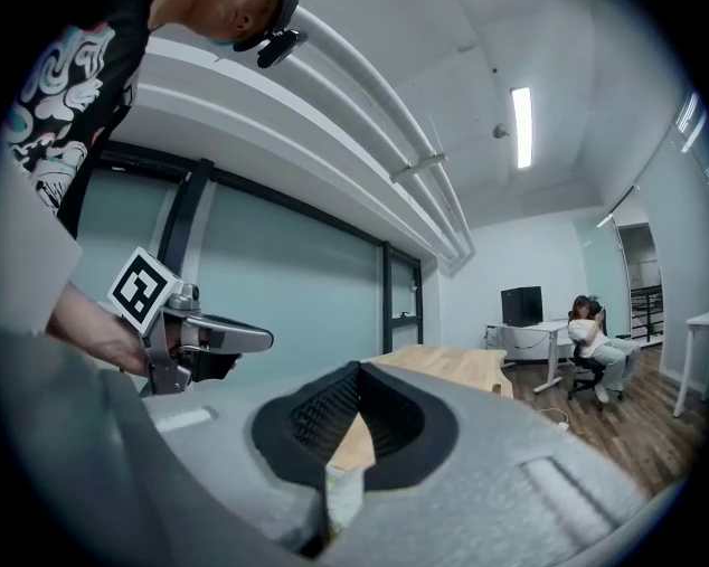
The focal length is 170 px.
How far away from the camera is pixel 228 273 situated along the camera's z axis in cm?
82.4

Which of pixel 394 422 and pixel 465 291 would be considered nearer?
pixel 394 422

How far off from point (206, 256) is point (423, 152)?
1.45 meters

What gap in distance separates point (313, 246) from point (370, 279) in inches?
28.52

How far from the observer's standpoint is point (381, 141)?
2.761 feet

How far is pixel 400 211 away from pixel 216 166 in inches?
61.85

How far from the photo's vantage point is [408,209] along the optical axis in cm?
161.1

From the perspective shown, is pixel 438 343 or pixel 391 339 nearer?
pixel 391 339

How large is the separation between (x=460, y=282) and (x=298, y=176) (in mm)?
3293

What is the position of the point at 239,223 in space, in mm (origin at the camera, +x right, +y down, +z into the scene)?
(-692, -360, 874)

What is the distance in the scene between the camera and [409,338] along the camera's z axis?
7.570 ft

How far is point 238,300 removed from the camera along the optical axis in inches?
33.60

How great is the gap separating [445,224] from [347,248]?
1294 millimetres

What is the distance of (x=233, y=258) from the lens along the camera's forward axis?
84.4 cm

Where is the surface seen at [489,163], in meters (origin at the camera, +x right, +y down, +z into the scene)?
(2.466, -2.175, 2.190)

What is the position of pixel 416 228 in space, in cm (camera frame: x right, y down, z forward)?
(78.2, -68.9, 200.0)

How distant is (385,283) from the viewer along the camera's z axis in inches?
72.07

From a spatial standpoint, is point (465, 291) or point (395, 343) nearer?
point (395, 343)

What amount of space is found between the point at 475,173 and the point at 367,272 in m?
3.08

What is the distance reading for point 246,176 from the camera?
80.3cm

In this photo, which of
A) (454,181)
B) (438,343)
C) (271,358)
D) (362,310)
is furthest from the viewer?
(454,181)

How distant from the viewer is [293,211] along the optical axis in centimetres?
114.9

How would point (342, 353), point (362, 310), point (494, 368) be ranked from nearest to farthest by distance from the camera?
point (494, 368) < point (342, 353) < point (362, 310)
